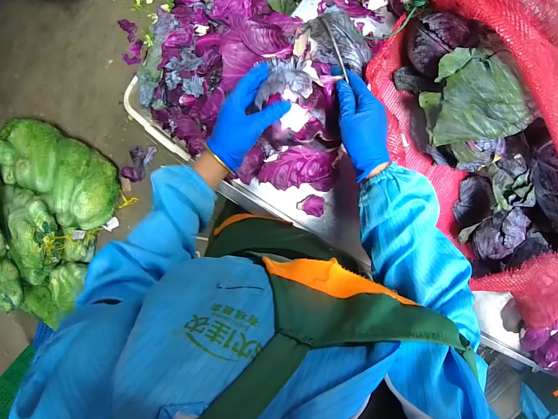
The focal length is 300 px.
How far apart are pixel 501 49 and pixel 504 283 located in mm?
399

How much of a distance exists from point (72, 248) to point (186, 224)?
1.21 m

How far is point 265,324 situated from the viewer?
0.19 m

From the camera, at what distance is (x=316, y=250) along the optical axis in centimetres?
42.1

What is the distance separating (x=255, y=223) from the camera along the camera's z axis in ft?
1.58

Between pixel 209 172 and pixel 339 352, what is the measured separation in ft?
0.88

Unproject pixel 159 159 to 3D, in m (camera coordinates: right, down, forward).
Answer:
(-0.524, -0.211, 1.226)

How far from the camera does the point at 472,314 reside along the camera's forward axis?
283 mm

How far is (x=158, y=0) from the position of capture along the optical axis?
3.401ft

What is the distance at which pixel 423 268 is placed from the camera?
1.064 ft

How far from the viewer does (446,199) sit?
524 mm

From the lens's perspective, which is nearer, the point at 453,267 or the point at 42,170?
the point at 453,267

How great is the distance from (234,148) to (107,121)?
1.19 meters

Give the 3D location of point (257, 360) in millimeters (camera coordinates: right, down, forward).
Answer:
(-13, 95, 170)

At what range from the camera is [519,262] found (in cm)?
42.6

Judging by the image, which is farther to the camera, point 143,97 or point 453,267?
point 143,97

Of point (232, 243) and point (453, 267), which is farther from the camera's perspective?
point (232, 243)

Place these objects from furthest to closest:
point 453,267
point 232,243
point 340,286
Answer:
point 232,243
point 453,267
point 340,286

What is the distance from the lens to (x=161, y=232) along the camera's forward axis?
345 mm

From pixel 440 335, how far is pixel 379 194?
0.18m

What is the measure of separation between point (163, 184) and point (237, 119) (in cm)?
12.5

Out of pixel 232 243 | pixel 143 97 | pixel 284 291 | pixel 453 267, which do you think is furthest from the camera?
pixel 143 97

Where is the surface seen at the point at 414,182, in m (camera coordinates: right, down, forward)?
(0.169, -0.030, 0.345)
